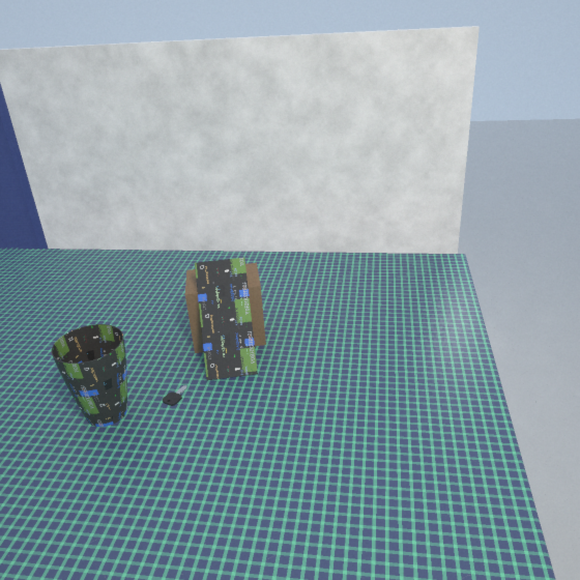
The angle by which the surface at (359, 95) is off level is 90°.
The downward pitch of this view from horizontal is 29°.
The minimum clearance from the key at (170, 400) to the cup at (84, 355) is 43 millimetres.
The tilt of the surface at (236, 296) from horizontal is 56°.
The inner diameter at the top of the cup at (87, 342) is 80 millimetres.
